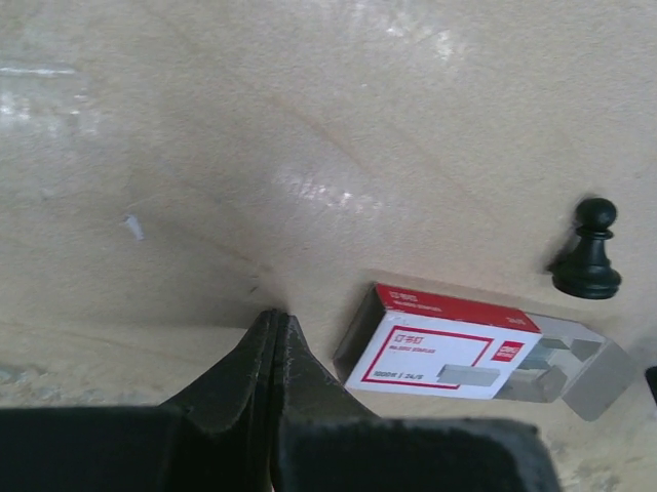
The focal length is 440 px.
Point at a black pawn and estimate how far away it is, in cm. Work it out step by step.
Pixel: (587, 279)
Edge pixels: (586, 200), (586, 298)
Apparent size = 298 − 200 = 98 px
True size ≈ 3.3 cm
Depth = focal length × true size / apparent size = 440 × 3.3 / 98 = 14.8 cm
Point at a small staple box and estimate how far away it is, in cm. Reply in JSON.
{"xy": [430, 343], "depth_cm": 15.1}
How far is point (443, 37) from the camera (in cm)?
11.1
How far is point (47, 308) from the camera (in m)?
0.129
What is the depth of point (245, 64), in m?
0.105
